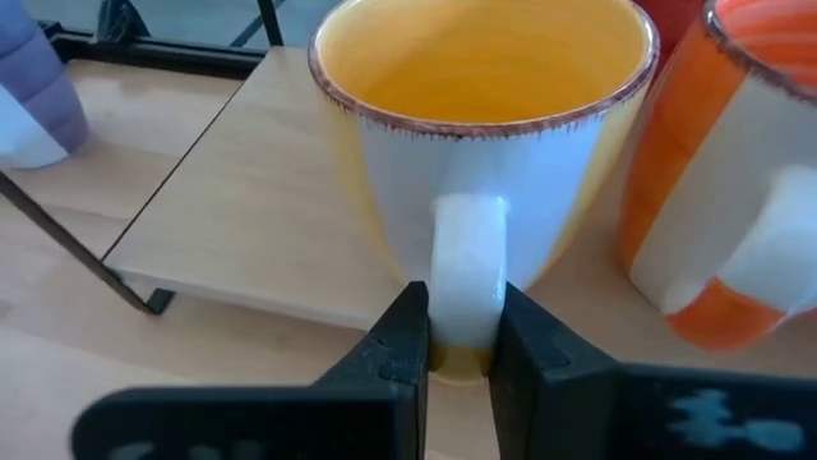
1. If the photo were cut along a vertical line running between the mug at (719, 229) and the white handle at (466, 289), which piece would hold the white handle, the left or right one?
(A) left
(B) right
(A) left
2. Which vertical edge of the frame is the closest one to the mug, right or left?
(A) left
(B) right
(B) right
